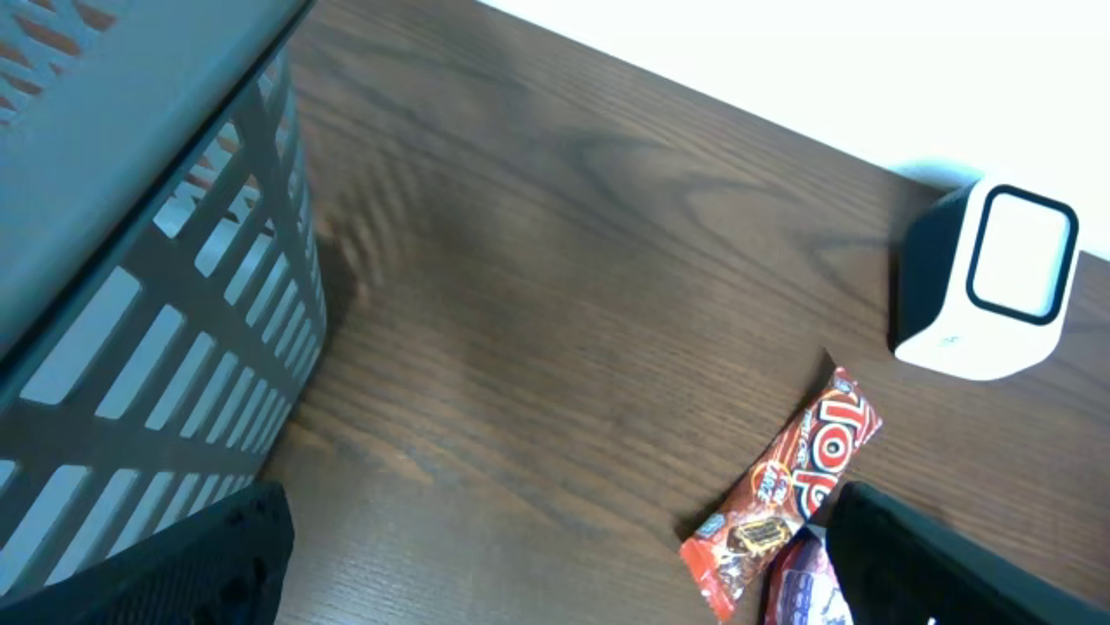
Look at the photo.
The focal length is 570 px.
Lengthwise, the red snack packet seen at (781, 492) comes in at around 15.9 centimeters.
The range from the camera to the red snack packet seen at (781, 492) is 34.7 centimeters.
